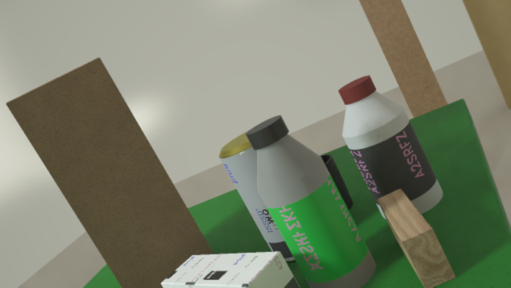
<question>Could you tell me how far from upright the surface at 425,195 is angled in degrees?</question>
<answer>1 deg.</answer>
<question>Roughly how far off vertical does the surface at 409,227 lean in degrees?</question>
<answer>90 deg.</answer>
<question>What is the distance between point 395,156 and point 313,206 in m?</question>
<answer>0.102 meters.</answer>
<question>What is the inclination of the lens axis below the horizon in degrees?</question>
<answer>10 deg.</answer>
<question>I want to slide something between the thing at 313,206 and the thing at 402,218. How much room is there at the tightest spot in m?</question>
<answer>0.023 meters.</answer>
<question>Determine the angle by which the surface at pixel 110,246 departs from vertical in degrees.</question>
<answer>0 deg.</answer>
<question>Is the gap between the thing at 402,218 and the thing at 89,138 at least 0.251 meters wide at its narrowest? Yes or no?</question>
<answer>No.</answer>
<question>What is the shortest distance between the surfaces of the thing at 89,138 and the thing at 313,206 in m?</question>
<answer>0.106 meters.</answer>
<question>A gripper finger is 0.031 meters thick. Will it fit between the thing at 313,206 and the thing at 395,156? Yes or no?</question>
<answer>Yes.</answer>
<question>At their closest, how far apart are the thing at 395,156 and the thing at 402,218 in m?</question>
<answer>0.025 meters.</answer>
